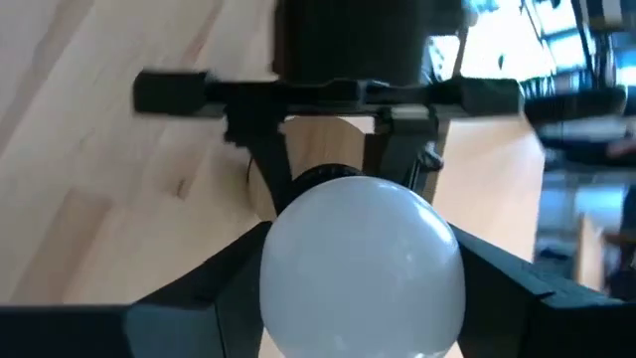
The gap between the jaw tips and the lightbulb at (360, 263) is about 3 centimetres.
